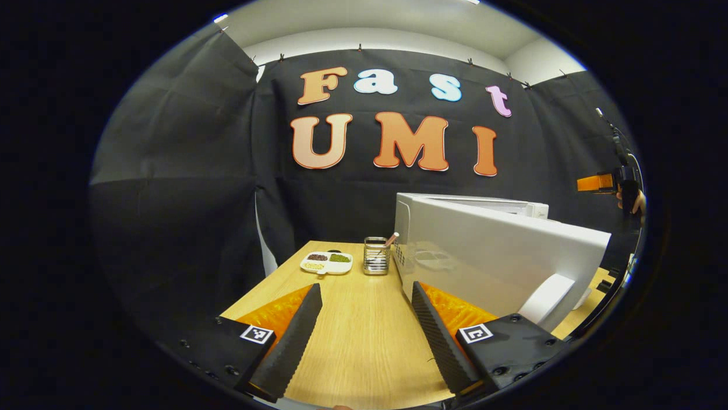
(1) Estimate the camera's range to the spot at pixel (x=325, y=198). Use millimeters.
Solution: 906 millimeters.
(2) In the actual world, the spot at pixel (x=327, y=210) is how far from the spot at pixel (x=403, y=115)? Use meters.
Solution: 0.664 meters.
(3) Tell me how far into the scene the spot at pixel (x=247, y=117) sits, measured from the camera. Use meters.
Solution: 0.802 meters.
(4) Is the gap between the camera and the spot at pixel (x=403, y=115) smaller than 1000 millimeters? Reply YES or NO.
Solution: YES.
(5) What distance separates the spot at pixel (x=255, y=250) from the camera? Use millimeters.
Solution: 880 millimeters.
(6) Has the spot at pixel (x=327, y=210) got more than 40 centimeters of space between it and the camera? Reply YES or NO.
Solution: YES.
